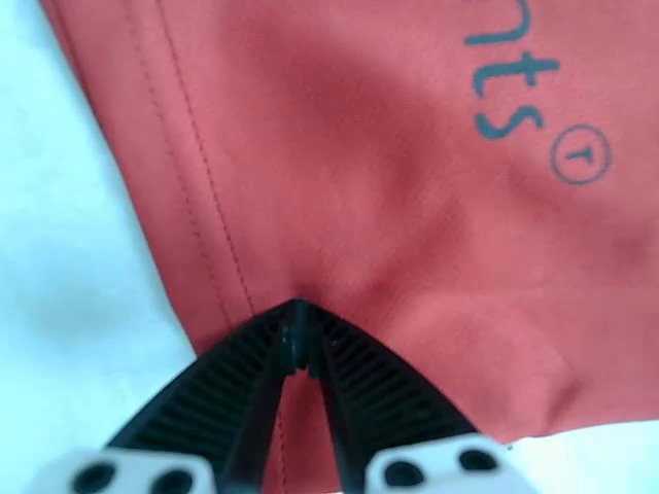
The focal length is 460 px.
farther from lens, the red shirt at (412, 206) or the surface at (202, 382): the red shirt at (412, 206)
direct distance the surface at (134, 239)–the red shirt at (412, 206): 7.5cm
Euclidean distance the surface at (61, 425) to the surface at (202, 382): 7.4cm
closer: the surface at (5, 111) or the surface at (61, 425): the surface at (5, 111)
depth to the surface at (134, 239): 12.1cm
